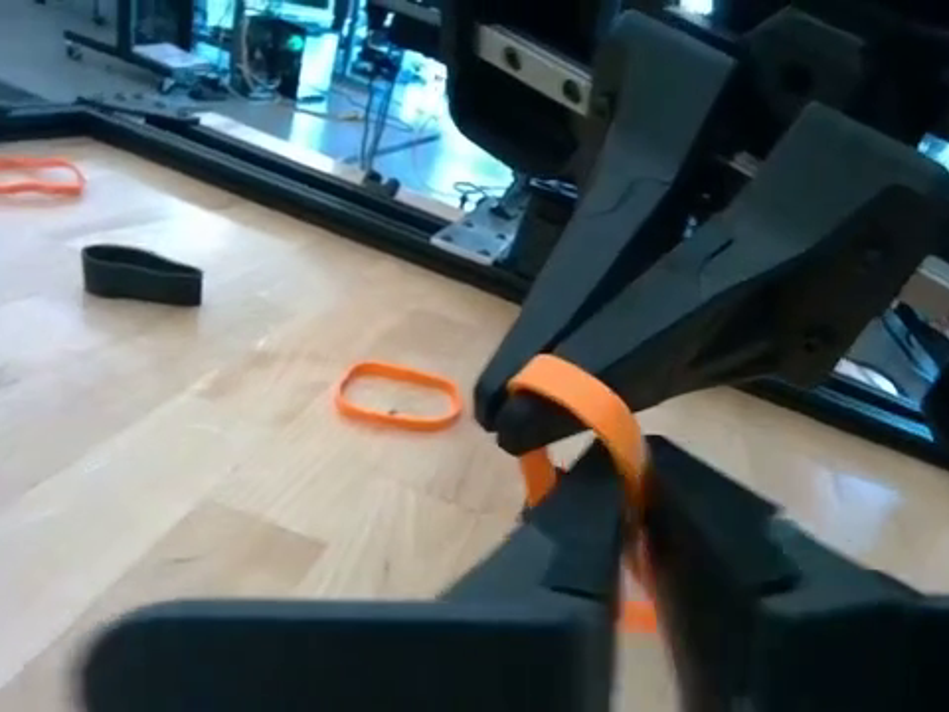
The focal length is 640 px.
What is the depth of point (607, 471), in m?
0.090
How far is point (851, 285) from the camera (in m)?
0.119
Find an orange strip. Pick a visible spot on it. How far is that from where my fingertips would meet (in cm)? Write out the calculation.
Where the fingertips would meet: at (626, 474), depth ≈ 11.0 cm
Orange strip: at (392, 372), depth ≈ 34.5 cm
Ahead = object depth − fingertip depth = 34.5 − 11.0 = 23.5 cm
Right of the fingertips ≈ -10.4 cm
Down from the fingertips ≈ -1.3 cm
Distance = √(ahead² + right² + down²) = √(23.5² + (-10.4)² + (-1.3)²) = 25.7 cm
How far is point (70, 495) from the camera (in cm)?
21.5
